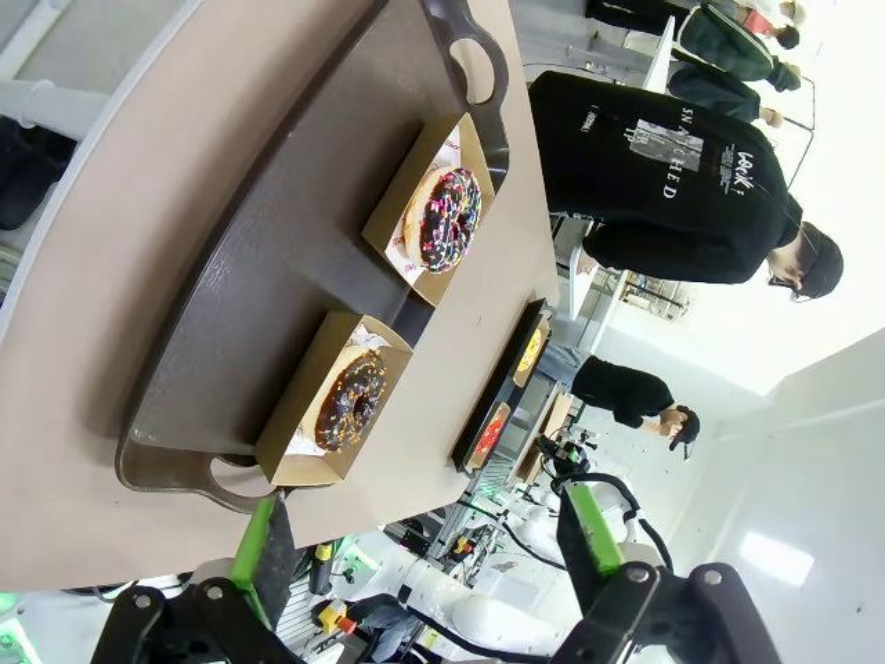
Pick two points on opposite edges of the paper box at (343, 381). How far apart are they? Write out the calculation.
True size ~ 14.9 cm
Edges: (288, 484), (377, 321)
Apparent size = sqrt((377 - 288)**2 + (484 - 321)**2) = 186 px
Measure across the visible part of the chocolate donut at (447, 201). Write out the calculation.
True size ~ 8.9 cm
Edges: (425, 267), (458, 167)
Apparent size = sqrt((458 - 425)**2 + (267 - 167)**2) = 105 px
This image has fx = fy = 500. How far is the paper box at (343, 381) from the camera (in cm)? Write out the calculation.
Depth = focal length * true size / apparent size = 500 * 14.9 / 186 = 40.1 cm
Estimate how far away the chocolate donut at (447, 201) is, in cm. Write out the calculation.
Depth = focal length * true size / apparent size = 500 * 8.9 / 105 = 42.4 cm
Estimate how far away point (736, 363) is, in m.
4.621
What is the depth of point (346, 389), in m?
0.387
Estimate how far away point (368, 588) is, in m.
1.073
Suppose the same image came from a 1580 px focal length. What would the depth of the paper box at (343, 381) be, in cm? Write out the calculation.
Depth = focal length * true size / apparent size = 1580 * 14.9 / 186 = 126.6 cm
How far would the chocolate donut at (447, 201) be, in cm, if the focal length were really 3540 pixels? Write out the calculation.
Depth = focal length * true size / apparent size = 3540 * 8.9 / 105 = 300.1 cm
